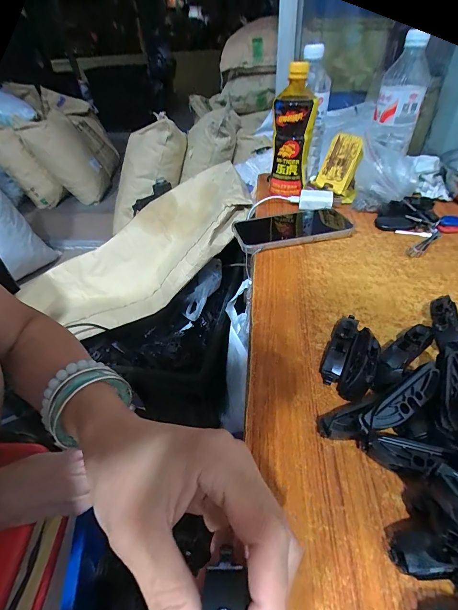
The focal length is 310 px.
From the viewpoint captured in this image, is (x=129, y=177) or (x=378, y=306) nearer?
(x=378, y=306)

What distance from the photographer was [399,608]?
158mm

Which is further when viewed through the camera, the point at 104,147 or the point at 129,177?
the point at 104,147

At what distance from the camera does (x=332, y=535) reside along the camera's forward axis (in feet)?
0.595

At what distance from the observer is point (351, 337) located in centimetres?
27.7

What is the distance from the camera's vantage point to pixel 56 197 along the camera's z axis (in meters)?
2.127

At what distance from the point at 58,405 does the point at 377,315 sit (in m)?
0.303

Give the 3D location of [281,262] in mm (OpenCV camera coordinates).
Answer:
(68, -55, 401)

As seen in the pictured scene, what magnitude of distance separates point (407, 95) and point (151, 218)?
599 millimetres

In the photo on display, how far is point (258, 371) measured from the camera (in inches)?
10.77

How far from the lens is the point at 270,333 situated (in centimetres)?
31.0

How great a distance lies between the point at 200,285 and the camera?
33.17 inches

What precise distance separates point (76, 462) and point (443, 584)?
0.388m

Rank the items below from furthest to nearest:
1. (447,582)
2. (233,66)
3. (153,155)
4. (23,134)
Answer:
(23,134)
(233,66)
(153,155)
(447,582)

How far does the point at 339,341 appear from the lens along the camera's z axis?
276mm

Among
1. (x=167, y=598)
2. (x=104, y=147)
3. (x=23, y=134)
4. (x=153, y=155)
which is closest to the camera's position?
(x=167, y=598)

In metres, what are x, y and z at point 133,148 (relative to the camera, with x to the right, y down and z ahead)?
(-0.432, -0.710, 1.398)

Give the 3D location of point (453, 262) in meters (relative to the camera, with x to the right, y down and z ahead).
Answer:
(0.283, -0.054, 0.388)

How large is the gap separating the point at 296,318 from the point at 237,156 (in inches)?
50.78

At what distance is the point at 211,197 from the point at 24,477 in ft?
2.227

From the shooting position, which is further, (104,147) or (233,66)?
(104,147)

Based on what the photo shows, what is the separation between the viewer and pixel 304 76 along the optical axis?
1.438 ft

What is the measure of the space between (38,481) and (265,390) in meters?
0.318
